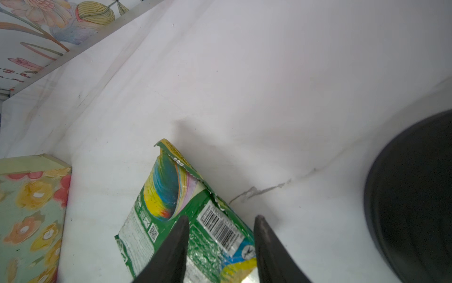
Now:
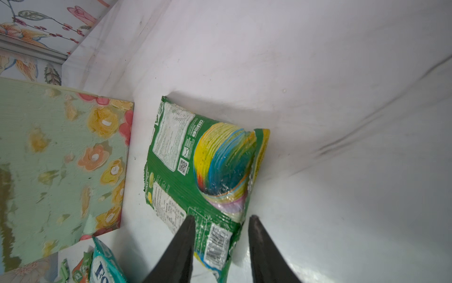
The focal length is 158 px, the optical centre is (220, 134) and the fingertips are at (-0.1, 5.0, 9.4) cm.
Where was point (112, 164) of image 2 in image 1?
[45, 230]
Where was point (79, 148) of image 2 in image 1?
[5, 226]
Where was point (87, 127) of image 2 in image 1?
[16, 205]
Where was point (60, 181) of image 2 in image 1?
out of view
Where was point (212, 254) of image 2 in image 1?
out of view
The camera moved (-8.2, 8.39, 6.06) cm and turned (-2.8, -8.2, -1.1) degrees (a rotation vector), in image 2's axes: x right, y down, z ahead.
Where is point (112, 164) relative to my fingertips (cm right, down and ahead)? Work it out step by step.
In image 1: (45, 230)
Lens distortion: small, but non-square pixels can throw off triangulation
Depth ≈ 23.8 cm
Right of the camera ≈ -16.2 cm
Down from the camera ≈ 4.3 cm
Offset = (right, down, depth) - fingertips = (-16.2, 4.3, 23.8) - (-0.1, 5.0, 9.4) = (-16.1, -0.7, 14.4) cm
Between the fingers? no
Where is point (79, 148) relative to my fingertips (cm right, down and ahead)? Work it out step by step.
In image 1: (5, 226)
Lens distortion: small, but non-square pixels can throw off triangulation
Depth ≈ 19.7 cm
Right of the camera = (x - centre x) × depth / focal length = (79 - 220) × 19.7 / 158 = -17.6 cm
Down from the camera = (y - centre y) × depth / focal length = (148 - 134) × 19.7 / 158 = 1.7 cm
Offset = (right, down, depth) - fingertips = (-17.6, 1.7, 19.7) - (-0.1, 5.0, 9.4) = (-17.5, -3.3, 10.3) cm
Between the fingers? no
